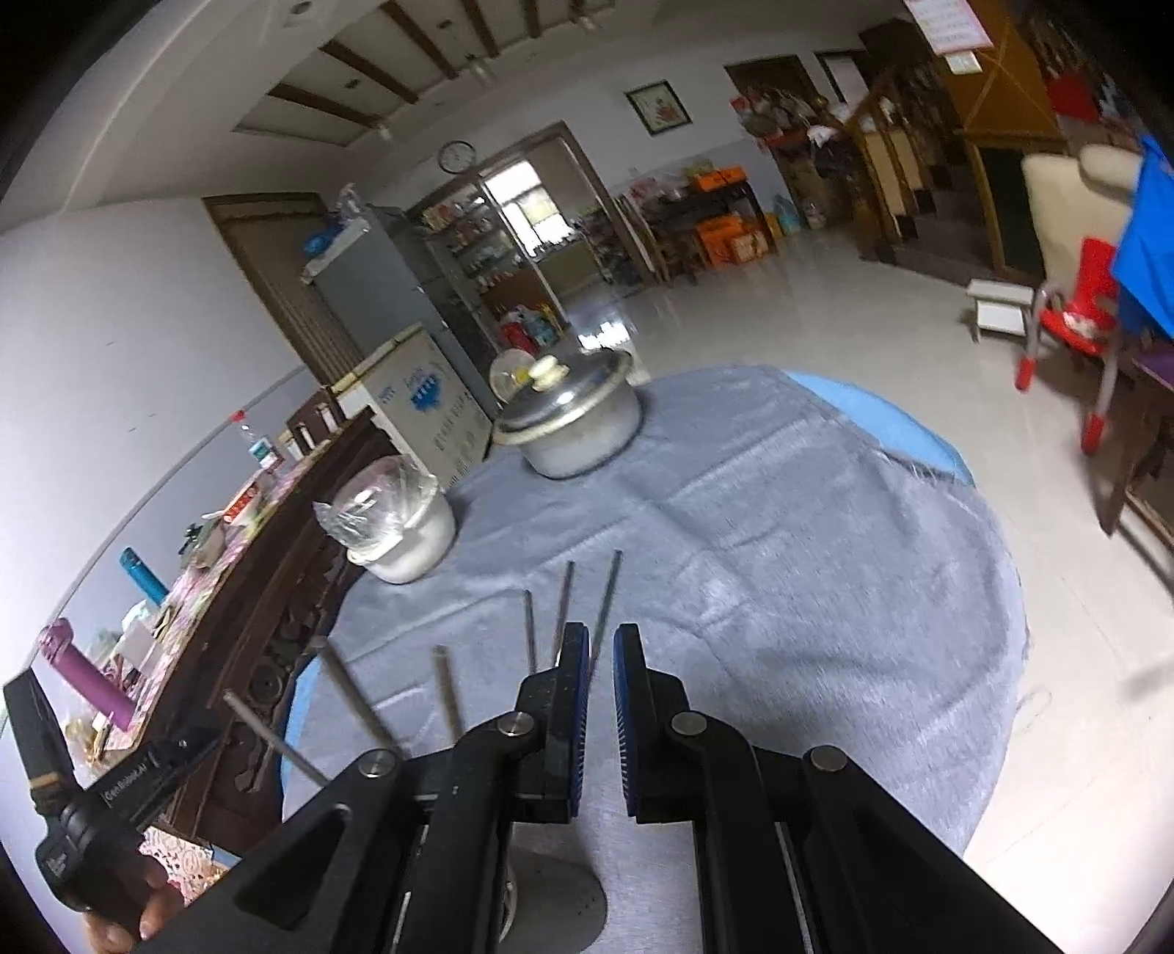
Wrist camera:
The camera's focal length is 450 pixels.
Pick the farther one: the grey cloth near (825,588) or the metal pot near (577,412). metal pot
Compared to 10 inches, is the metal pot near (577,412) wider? nope
